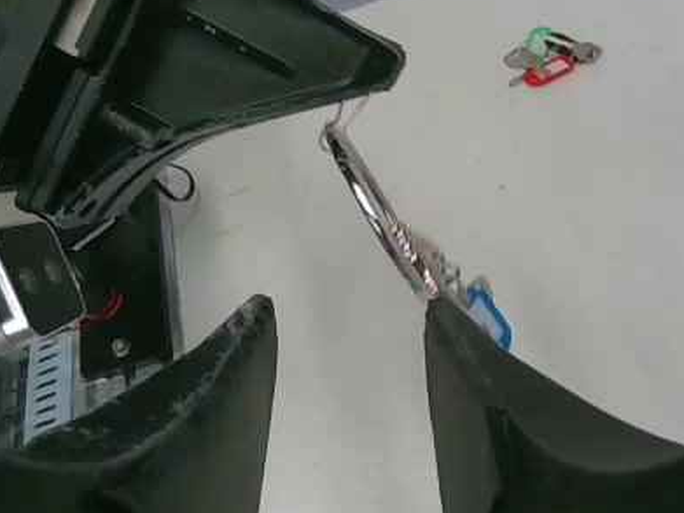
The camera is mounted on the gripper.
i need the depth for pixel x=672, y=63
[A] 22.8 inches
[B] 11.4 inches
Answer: [A]
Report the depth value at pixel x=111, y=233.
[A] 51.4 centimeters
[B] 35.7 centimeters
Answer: [A]
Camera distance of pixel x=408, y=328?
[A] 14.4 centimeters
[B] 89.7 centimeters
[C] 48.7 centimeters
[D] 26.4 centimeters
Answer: [C]
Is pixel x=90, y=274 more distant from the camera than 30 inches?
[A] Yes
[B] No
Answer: [B]
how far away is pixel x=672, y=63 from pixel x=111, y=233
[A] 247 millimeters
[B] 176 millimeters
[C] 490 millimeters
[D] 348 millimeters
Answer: [C]
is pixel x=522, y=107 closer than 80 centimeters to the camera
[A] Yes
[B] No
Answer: [A]
